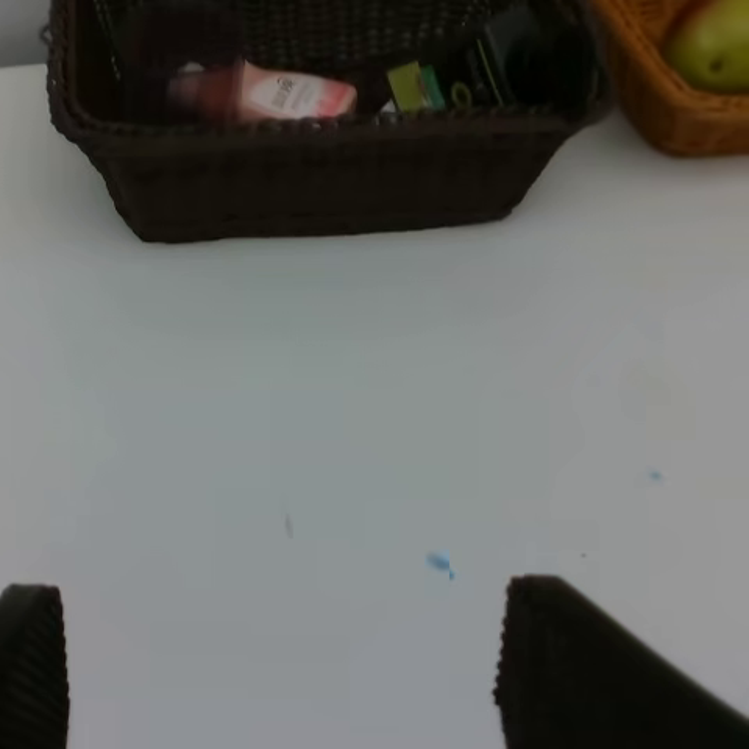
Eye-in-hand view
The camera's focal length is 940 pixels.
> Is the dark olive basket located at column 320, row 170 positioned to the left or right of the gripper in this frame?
Right!
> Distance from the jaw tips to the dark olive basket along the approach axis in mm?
404 mm from the fingertips.
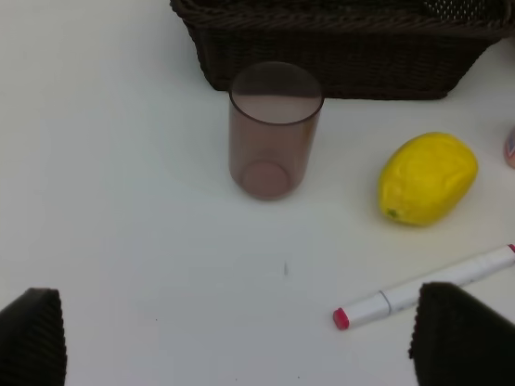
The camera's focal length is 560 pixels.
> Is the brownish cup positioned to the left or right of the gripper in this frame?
Right!
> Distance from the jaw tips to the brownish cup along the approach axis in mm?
258 mm from the fingertips.
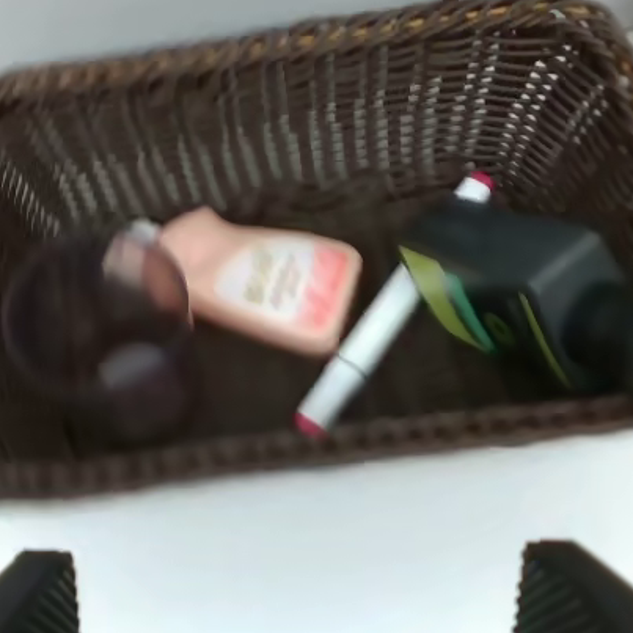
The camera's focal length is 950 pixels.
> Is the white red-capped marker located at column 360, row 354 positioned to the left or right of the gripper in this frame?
Right!
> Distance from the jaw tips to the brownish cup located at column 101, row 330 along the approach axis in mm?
322 mm from the fingertips.
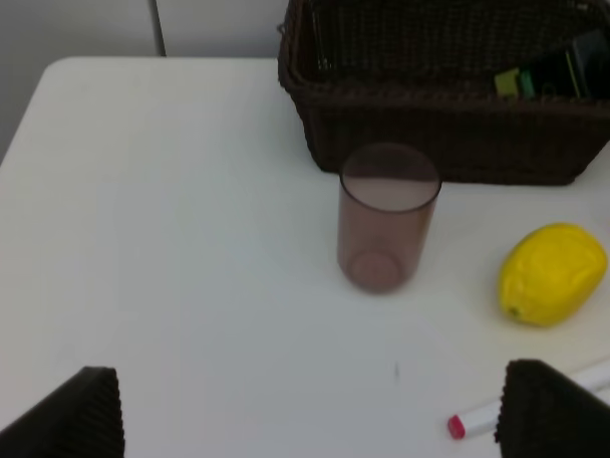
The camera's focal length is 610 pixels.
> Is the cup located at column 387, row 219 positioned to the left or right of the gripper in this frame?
Right!
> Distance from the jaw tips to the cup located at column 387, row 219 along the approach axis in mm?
263 mm from the fingertips.
